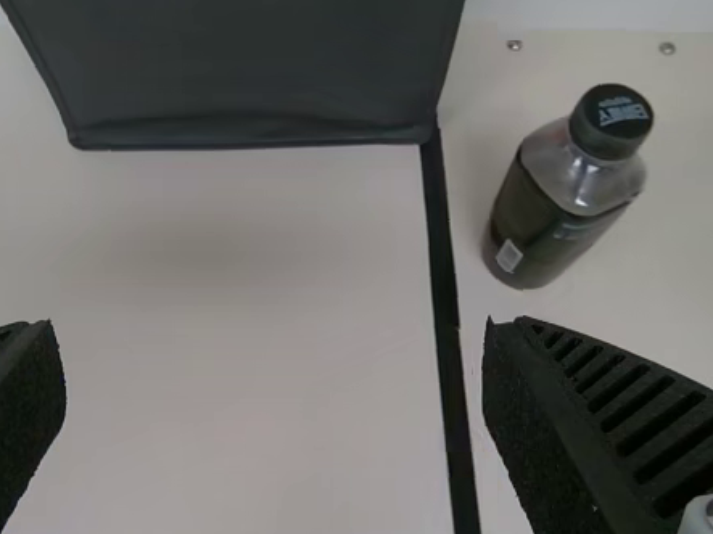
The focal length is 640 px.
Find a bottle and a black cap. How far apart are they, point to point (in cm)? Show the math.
Bottle: pixel (576, 176), depth ≈ 35.9 cm
Black cap: pixel (612, 119), depth ≈ 33.0 cm
Offset in the image plane ≈ 2.5 cm
Depth offset = 35.9 − 33.0 = 2.9 cm
Straight-line distance = √(offset in the image plane² + depth offset²) = √(2.5² + 2.9²) = 3.8 cm
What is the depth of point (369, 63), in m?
0.441
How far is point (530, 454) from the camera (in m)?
0.093
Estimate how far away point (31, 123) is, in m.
0.525
